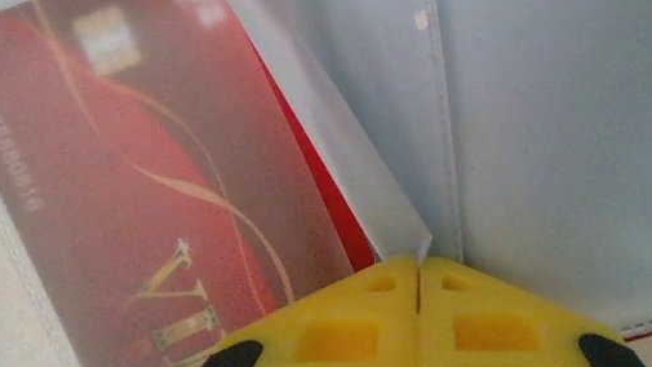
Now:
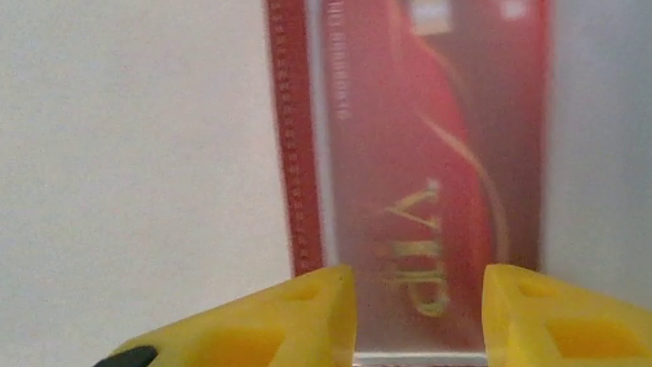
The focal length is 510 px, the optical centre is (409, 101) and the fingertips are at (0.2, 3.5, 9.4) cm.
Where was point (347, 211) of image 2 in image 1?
[83, 319]
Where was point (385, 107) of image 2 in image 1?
[87, 176]
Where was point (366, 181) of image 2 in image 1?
[91, 272]
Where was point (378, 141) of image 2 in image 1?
[93, 219]
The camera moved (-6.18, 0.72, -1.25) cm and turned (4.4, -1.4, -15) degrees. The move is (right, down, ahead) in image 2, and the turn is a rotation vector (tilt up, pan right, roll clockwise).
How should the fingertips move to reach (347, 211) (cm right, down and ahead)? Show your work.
Match in image 1: (83, 319)
Lens distortion: small
Corrected for the turn = (83, 319) rotated by (-4.4, 1.4, 15) degrees = (40, 269)
Shift in x = 40 - 347 = -307 px
Pixels from centre = 40 - 409 = -369 px
Depth = (focal length * move right - pixels from centre * move ahead) / shift = (510 * (-6.18) - (-369) * (-1.25)) / (-307) = (-3151.8 - 461.25) / (-307) = -3613.05 / (-307) = 11.8 cm
Right of the camera = (x - centre x) * depth / focal length = (347 - 409) * 11.8 / 510 = -1.4 cm
Down from the camera = (y - centre y) * depth / focal length = (211 - 101) * 11.8 / 510 = 2.5 cm
Offset = (right, down, depth) - fingertips = (-1.4, 2.5, 11.8) - (0.2, 3.5, 9.4) = (-1.6, -1.0, 2.4) cm
Between the fingers? no
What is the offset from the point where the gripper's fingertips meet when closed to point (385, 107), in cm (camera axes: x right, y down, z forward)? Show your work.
Match in image 1: (87, 176)
Lens distortion: small
Corrected for the turn = (87, 176) rotated by (-4.4, 1.4, 15) degrees = (88, 130)
Shift in x = 88 - 385 = -297 px
Pixels from centre = 88 - 409 = -321 px
Depth = (focal length * move right - pixels from centre * move ahead) / shift = (510 * (-6.18) - (-321) * (-1.25)) / (-297) = (-3151.8 - 401.25) / (-297) = -3553.05 / (-297) = 12.0 cm
Right of the camera = (x - centre x) * depth / focal length = (385 - 409) * 12.0 / 510 = -0.6 cm
Down from the camera = (y - centre y) * depth / focal length = (107 - 101) * 12.0 / 510 = 0.1 cm
Offset = (right, down, depth) - fingertips = (-0.6, 0.1, 12.0) - (0.2, 3.5, 9.4) = (-0.8, -3.4, 2.6) cm
Between the fingers? no
